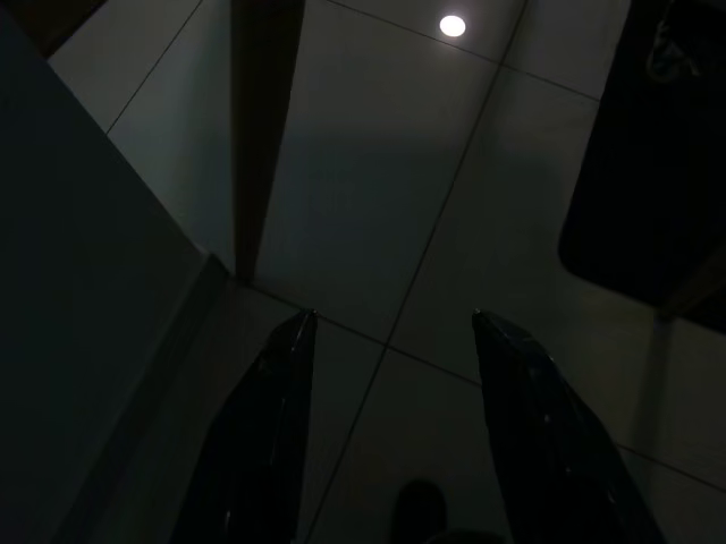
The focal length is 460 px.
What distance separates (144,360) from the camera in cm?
57.0

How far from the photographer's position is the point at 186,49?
858 millimetres

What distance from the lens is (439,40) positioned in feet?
2.946

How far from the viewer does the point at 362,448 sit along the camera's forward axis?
0.654 m

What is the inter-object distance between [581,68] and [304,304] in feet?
2.285

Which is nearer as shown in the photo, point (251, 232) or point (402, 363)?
point (251, 232)

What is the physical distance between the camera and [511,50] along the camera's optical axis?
35.36 inches

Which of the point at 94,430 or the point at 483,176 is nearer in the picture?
the point at 94,430

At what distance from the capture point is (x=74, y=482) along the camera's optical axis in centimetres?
51.6

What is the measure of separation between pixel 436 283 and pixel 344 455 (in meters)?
0.296

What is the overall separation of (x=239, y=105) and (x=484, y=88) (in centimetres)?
63.6

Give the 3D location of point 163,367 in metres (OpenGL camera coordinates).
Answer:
(-0.272, -0.131, -0.623)

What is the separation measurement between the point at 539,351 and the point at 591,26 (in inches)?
41.58

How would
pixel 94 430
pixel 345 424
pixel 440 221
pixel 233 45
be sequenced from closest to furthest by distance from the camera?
pixel 233 45, pixel 94 430, pixel 345 424, pixel 440 221

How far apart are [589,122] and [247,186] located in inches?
27.12

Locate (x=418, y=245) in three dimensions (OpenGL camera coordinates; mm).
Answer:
(87, 43, -774)

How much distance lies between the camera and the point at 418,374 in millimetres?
697

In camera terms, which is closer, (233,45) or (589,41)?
(233,45)

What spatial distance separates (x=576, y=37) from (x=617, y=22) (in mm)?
97

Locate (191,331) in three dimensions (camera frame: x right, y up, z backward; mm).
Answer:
(-251, -87, -665)

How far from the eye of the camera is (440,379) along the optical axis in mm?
696

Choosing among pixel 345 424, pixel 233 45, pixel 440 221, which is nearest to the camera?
pixel 233 45

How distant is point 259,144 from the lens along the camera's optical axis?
1.330ft
